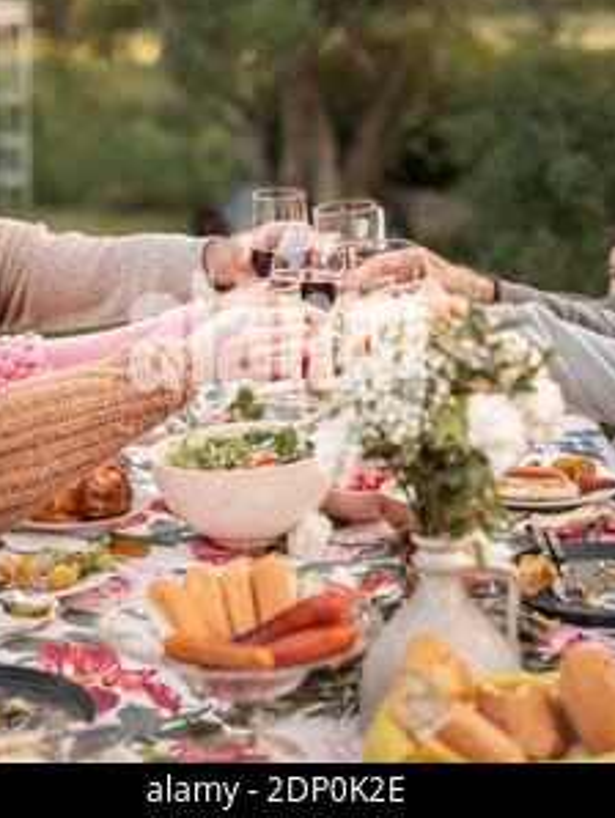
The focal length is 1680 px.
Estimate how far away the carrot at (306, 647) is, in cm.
198.3
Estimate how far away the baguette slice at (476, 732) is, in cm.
191.2
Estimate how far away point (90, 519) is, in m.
2.957
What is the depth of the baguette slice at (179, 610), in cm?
206.4
